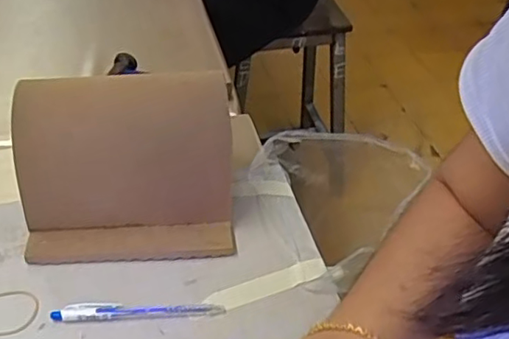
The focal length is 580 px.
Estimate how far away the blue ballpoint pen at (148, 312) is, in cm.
47.1
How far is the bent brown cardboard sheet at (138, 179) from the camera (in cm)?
51.7
